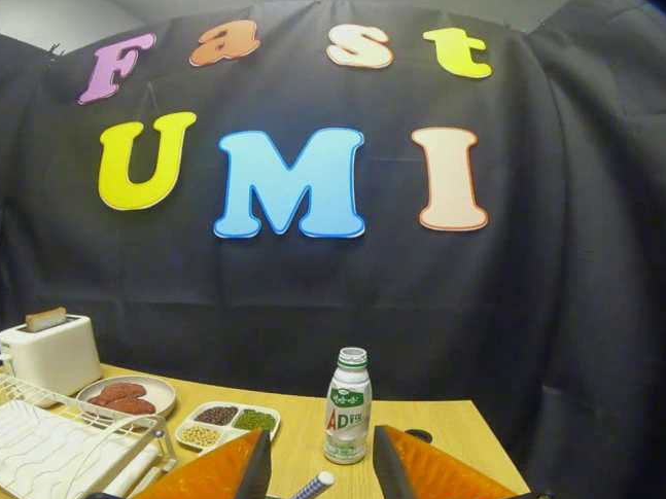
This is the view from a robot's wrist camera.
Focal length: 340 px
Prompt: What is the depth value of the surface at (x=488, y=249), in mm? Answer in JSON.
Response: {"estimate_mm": 716}

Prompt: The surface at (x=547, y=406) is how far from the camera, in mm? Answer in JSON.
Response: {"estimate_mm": 590}

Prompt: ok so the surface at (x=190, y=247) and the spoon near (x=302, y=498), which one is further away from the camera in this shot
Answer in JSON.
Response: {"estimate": "surface at (x=190, y=247)"}

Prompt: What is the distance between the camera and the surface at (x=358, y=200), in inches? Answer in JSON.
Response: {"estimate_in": 29.1}

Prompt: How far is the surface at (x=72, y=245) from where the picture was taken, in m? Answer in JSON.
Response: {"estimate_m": 0.722}

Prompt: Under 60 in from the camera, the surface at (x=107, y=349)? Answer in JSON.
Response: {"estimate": true}

